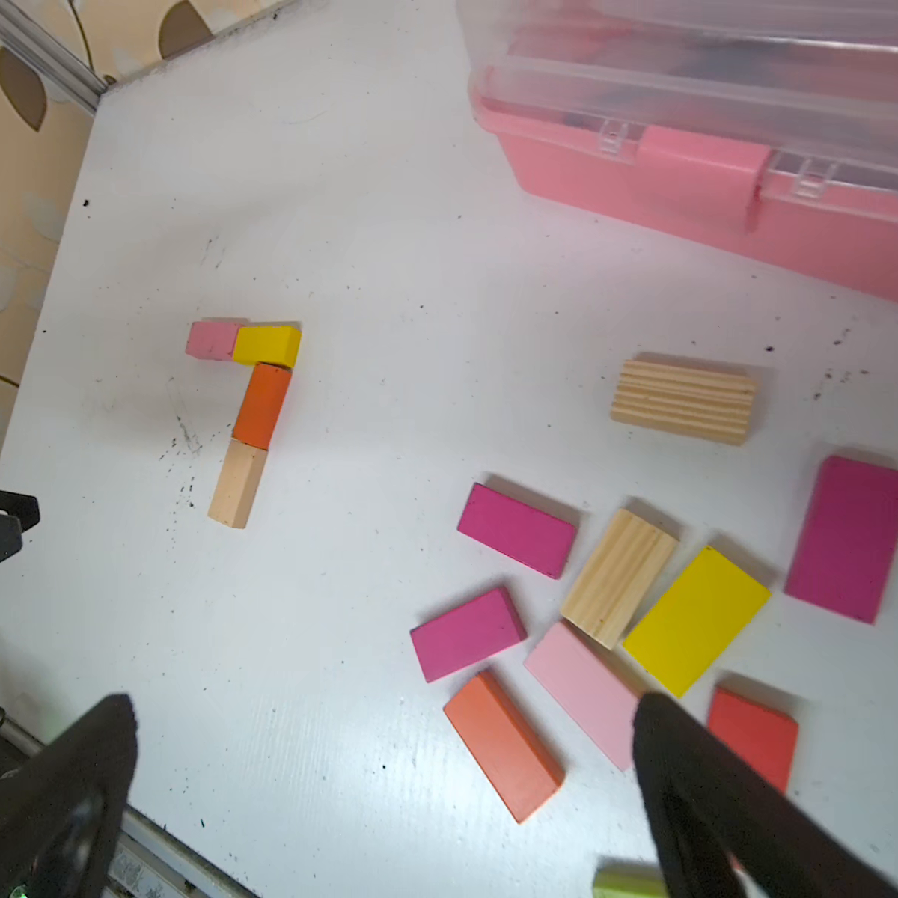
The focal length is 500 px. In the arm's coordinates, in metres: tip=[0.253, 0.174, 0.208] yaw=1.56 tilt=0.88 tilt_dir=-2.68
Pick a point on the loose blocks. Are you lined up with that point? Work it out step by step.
Loose blocks: pixel (695, 619)
Where the gripper would land, going straight down: (559, 654)
Offset right in the image ~ 0.061 m
Offset up in the image ~ 0.016 m
Image right, in the arm's axes = (cos(yaw), sin(yaw)) = (cos(1.56), sin(1.56)) = (0.011, 1.000)
Image up, in the arm's axes = (-sin(yaw), cos(yaw)) = (-1.000, 0.011)
Move = offset right * image right + offset up * image up = 0.061 * (0.011, 1.000) + 0.016 * (-1.000, 0.011) = (-0.015, 0.061) m
New position = tip + move = (0.253, 0.174) + (-0.015, 0.061) = (0.238, 0.235) m
Distance to move = sqrt((-0.015)**2 + 0.061**2) = 0.063 m
Lined up (within 0.02 m)? 0.063 >= 0.02, so no
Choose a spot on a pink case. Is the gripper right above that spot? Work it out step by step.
Pink case: pixel (815, 179)
Where the gripper would land, going straight down: (559, 654)
Offset right in the image ~ 0.120 m
Offset up in the image ~ 0.163 m
Image right, in the arm's axes = (cos(yaw), sin(yaw)) = (cos(1.56), sin(1.56)) = (0.011, 1.000)
Image up, in the arm's axes = (-sin(yaw), cos(yaw)) = (-1.000, 0.011)
Move = offset right * image right + offset up * image up = 0.120 * (0.011, 1.000) + 0.163 * (-1.000, 0.011) = (-0.162, 0.122) m
New position = tip + move = (0.253, 0.174) + (-0.162, 0.122) = (0.091, 0.296) m
Distance to move = sqrt((-0.162)**2 + 0.122**2) = 0.203 m
Lined up (within 0.02 m)? 0.203 >= 0.02, so no
